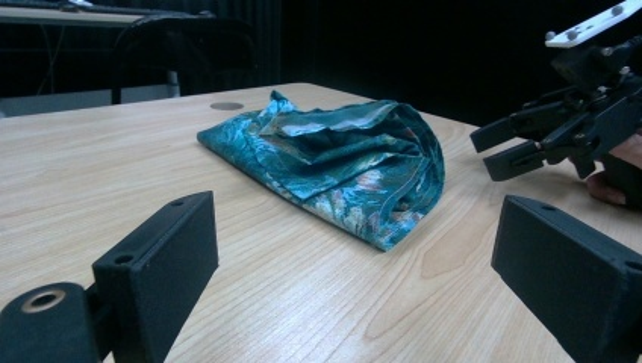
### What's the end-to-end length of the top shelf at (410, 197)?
I can't see the top shelf here.

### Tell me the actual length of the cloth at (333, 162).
Around 7.3 inches, longest side.

